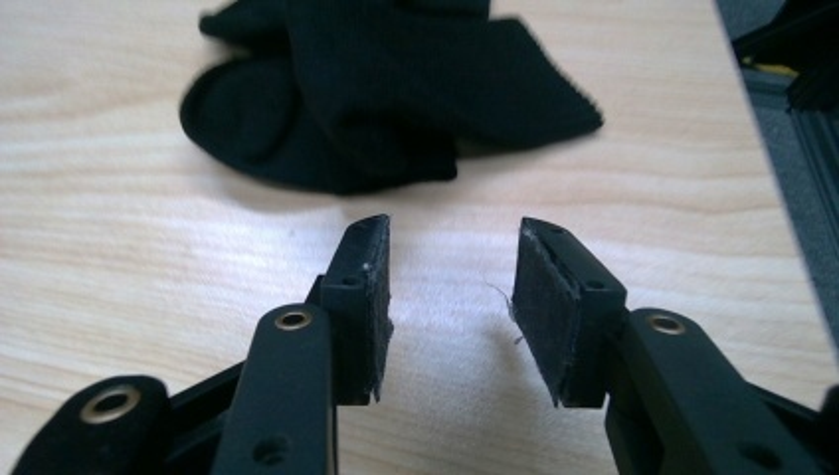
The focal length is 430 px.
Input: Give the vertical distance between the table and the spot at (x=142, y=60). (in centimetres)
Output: 0.0 cm.
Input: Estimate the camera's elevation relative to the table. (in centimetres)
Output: 10.9 cm.
